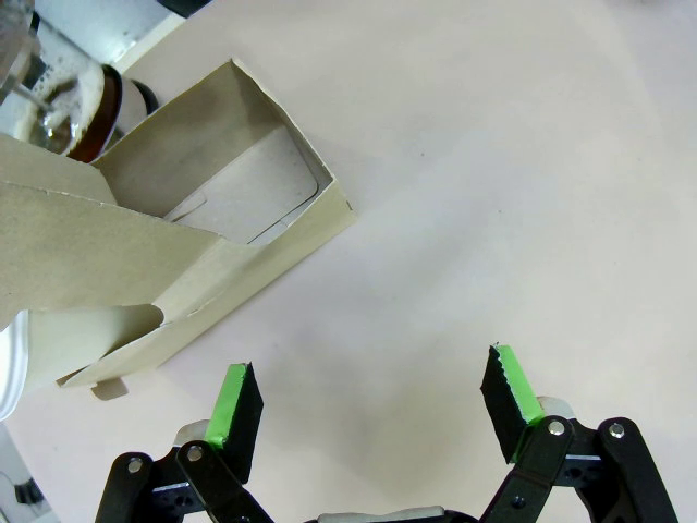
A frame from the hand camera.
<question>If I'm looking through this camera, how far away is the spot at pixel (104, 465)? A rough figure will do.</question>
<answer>approximately 10 inches</answer>
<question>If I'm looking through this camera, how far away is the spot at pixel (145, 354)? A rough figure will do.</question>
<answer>approximately 8 inches</answer>
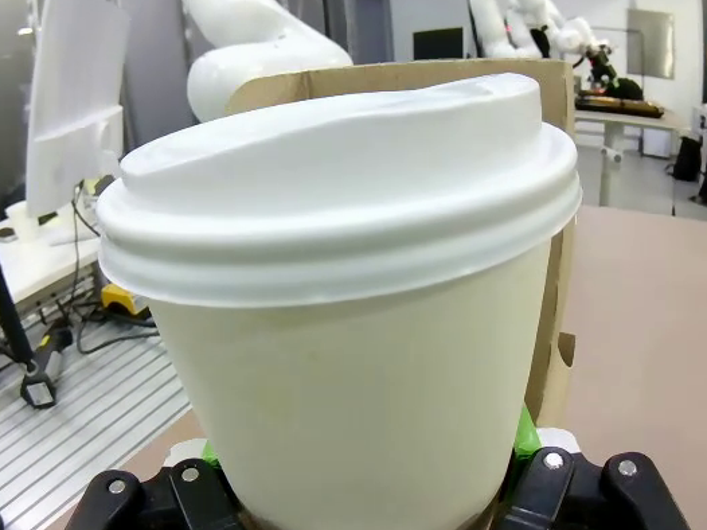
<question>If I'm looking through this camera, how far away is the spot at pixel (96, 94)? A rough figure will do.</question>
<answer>approximately 35 inches</answer>
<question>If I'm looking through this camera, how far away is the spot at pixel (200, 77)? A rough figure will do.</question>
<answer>approximately 22 inches</answer>
